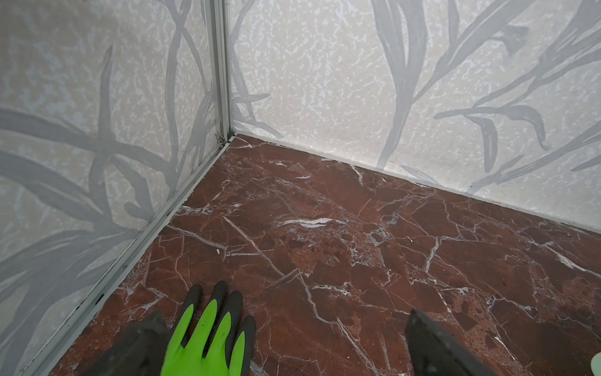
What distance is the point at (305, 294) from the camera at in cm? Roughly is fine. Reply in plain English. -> 34 cm or so.
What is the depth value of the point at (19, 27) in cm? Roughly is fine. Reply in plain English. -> 20 cm, roughly.
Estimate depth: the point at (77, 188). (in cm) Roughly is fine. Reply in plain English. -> Close to 29 cm.
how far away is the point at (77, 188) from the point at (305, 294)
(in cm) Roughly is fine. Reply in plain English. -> ~32 cm
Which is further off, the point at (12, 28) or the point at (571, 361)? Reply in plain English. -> That would be the point at (571, 361).
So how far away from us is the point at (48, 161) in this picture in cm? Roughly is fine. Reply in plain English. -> About 25 cm.
